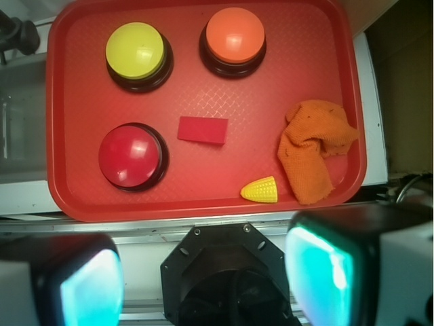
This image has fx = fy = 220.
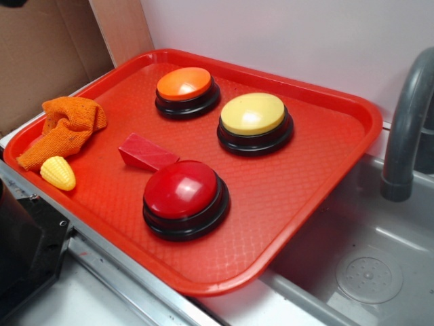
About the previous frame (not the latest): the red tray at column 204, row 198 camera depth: 28.8 cm.
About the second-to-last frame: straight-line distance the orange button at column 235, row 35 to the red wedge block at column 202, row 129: 11.8 cm.
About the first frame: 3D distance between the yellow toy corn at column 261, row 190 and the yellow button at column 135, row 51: 22.8 cm.
